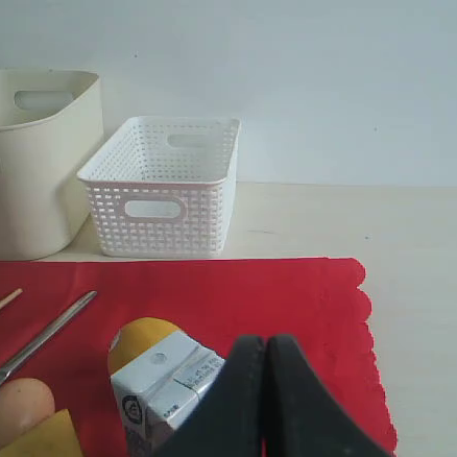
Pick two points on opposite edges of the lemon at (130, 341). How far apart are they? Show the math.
Actual size ≈ 4.3 cm
Opposite edges: (107, 356), (163, 320)
Size in the image = √((163 - 107)² + (356 - 320)²) = 67 px
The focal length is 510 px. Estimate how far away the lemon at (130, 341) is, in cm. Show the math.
Distance = focal length · actual size / size in the image = 510 · 4.3 / 67 = 32.7 cm
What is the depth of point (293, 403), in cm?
8.6
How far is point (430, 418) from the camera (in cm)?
35.4
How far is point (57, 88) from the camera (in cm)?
66.3
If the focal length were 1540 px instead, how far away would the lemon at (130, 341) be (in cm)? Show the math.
Distance = focal length · actual size / size in the image = 1540 · 4.3 / 67 = 98.8 cm
